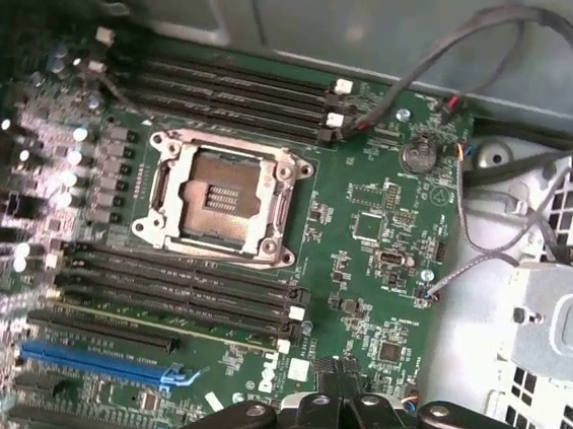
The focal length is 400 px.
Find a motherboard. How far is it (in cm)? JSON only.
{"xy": [200, 243], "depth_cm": 24.7}
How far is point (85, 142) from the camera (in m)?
0.248
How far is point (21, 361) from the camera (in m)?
0.252
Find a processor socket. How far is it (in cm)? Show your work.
Location: (222, 190)
Edges: (152, 184), (287, 212)
Size in the image = sqrt((287 - 152)^2 + (212 - 184)^2) = 138 px
Physical size: about 8.6 cm
Distance = focal length * physical size / size in the image = 400 * 8.6 / 138 = 24.9 cm
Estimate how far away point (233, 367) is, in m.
0.253
